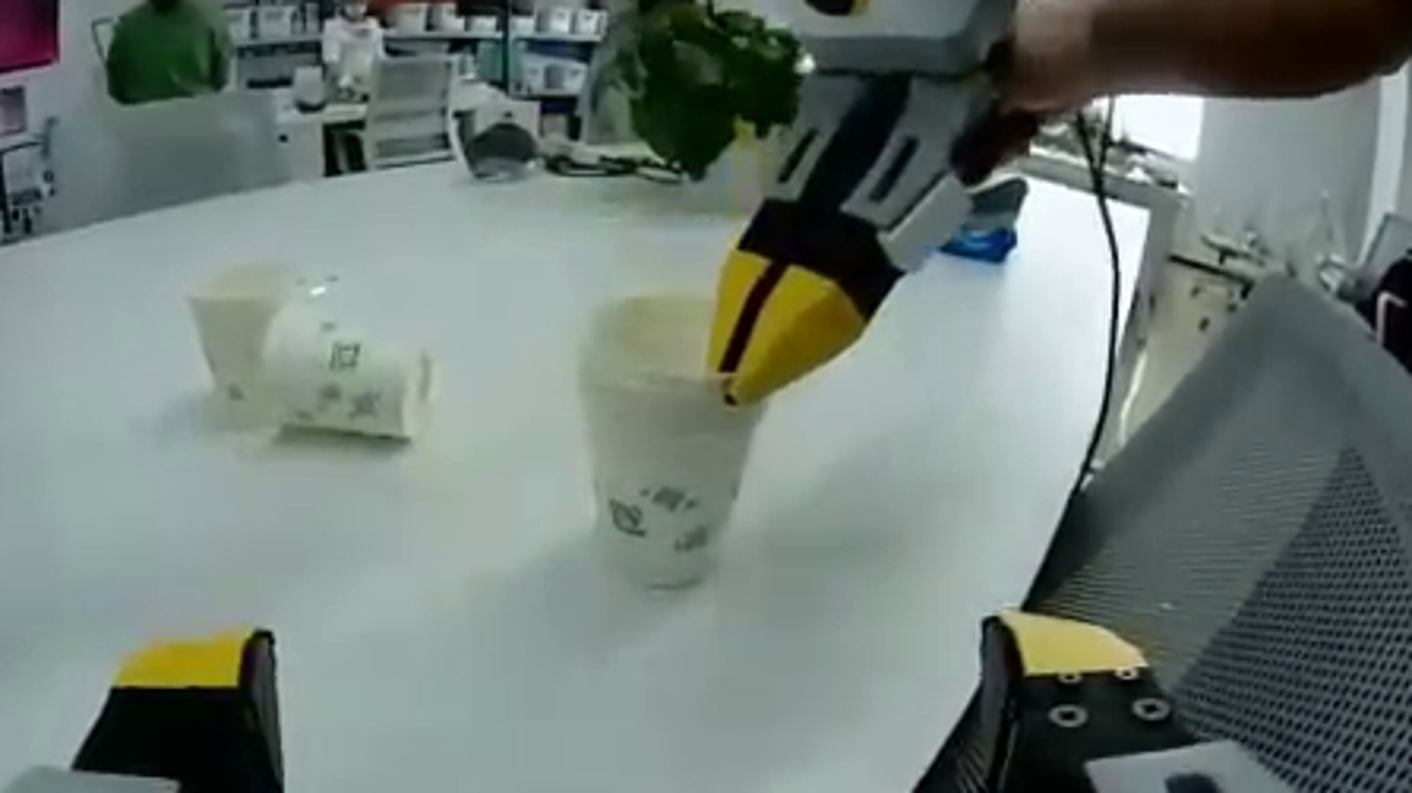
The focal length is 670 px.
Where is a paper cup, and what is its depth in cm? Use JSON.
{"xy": [664, 434], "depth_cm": 22.3}
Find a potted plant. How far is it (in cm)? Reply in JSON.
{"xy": [715, 83], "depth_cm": 80.3}
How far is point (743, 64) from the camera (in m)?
0.817
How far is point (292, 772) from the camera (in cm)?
16.1
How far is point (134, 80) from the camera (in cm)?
174.1
